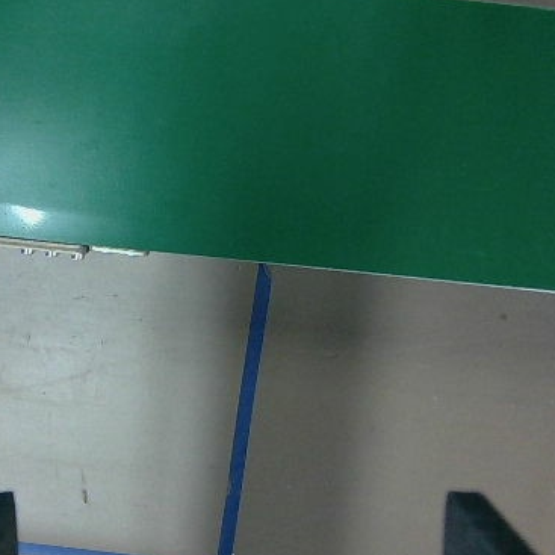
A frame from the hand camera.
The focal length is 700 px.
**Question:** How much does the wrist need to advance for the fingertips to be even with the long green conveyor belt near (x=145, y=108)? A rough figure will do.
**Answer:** 9 in

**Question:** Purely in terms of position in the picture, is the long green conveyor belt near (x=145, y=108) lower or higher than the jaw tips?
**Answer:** higher

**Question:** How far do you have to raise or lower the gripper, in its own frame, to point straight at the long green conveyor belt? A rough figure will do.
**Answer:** 4 in up

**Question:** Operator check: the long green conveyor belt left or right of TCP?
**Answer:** left

